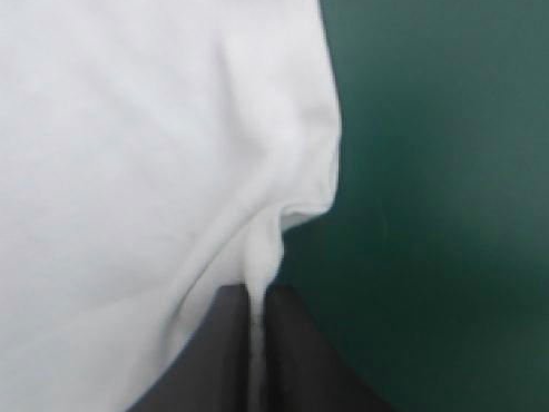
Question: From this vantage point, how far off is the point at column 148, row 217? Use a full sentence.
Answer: From where the picture was taken, the point at column 148, row 217 is about 14.1 cm away.

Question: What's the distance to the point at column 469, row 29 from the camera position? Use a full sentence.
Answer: The depth of the point at column 469, row 29 is 11.8 cm.

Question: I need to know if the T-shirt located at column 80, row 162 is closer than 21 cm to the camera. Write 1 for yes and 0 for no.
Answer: 1

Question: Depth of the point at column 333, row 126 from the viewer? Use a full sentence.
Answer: Along the camera's viewing axis, the point at column 333, row 126 is 12.9 cm out.

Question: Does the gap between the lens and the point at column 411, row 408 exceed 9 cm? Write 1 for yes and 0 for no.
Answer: 1

